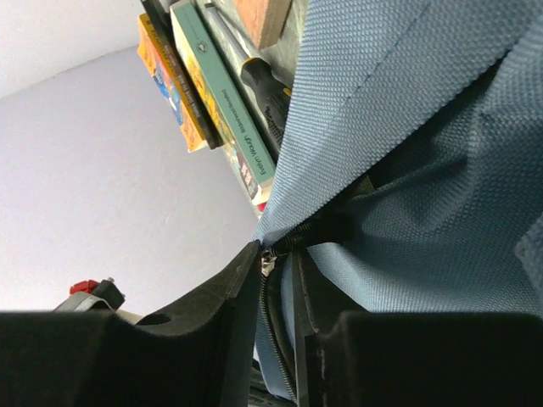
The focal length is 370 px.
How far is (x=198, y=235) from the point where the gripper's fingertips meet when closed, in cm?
69.2

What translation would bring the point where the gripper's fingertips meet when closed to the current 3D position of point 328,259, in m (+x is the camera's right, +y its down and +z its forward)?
(0.021, 0.004, -0.002)

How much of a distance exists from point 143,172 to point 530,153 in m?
0.80

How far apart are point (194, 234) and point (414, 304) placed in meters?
0.73

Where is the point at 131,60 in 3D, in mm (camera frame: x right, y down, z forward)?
(-302, -311, 810)

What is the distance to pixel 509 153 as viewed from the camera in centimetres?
7.8

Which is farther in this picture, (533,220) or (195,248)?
(195,248)

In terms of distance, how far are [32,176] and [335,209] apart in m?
0.81

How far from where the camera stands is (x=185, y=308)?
80 millimetres

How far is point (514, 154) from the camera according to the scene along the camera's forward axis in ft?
0.26

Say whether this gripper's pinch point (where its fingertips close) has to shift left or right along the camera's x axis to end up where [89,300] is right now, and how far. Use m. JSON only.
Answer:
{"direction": "left", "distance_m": 0.121}

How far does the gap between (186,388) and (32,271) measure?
2.808 feet

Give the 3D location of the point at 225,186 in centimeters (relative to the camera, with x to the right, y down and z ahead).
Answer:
(-10.3, -3.7, 83.4)

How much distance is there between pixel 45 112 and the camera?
776 mm

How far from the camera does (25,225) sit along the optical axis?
0.76 metres

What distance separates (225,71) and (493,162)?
11.86 inches

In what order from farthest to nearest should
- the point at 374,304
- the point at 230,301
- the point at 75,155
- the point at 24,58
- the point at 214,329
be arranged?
the point at 75,155, the point at 24,58, the point at 374,304, the point at 230,301, the point at 214,329

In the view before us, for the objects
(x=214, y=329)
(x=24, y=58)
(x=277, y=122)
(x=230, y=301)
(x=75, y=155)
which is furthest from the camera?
(x=75, y=155)

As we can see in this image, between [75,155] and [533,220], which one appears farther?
[75,155]

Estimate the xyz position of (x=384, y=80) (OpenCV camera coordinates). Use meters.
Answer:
(0.030, -0.032, 0.096)

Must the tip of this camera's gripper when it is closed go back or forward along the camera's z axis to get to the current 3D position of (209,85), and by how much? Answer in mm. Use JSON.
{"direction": "forward", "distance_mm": 200}

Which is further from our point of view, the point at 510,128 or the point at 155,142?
the point at 155,142

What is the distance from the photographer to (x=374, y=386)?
2.9 cm

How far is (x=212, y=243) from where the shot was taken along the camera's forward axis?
824 mm

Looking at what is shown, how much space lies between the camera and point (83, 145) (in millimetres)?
786

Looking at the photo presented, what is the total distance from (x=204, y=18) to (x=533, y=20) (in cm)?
34.0

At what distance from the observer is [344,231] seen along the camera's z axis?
136 mm
